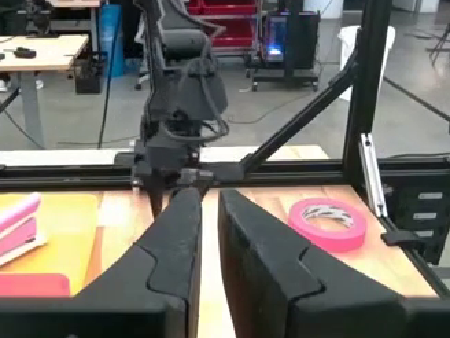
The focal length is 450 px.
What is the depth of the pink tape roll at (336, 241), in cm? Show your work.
Real size ≈ 11.6 cm
Edge pixels: (288, 217), (365, 232)
Apparent size = √((365 − 288)² + (232 − 217)²) = 78 px
Depth = focal length × real size / apparent size = 450 × 11.6 / 78 = 66.9 cm
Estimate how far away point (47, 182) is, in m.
0.844
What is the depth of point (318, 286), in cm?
6.1
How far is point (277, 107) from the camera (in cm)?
355.3
